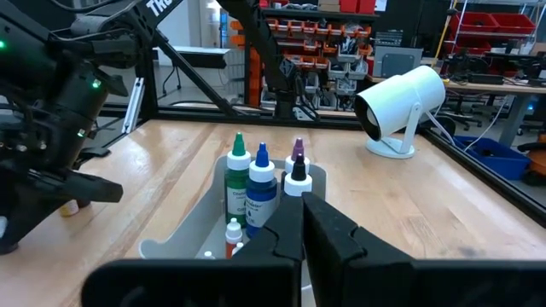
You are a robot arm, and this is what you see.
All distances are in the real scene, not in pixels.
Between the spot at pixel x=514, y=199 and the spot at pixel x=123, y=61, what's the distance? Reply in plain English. The 3D distance between the spot at pixel x=514, y=199 and the spot at pixel x=123, y=61 comes to 0.59 metres.
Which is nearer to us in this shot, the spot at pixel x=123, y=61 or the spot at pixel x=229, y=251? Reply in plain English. Checking the spot at pixel x=123, y=61 against the spot at pixel x=229, y=251, the one with less depth is the spot at pixel x=229, y=251.
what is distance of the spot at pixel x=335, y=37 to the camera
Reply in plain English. Seen from the camera, the spot at pixel x=335, y=37 lies at a depth of 2.12 metres.
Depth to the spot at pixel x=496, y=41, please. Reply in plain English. From the lens, the spot at pixel x=496, y=41 is about 3.48 metres away.
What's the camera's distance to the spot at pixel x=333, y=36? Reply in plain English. Measured from the camera, the spot at pixel x=333, y=36 is 2.11 metres away.
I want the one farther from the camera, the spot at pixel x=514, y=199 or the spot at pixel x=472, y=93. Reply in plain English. Of the spot at pixel x=514, y=199 and the spot at pixel x=472, y=93, the more distant from the viewpoint is the spot at pixel x=472, y=93.
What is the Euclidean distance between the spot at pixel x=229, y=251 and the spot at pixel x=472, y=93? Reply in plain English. distance from the spot at pixel x=229, y=251 to the spot at pixel x=472, y=93 is roughly 2.76 metres
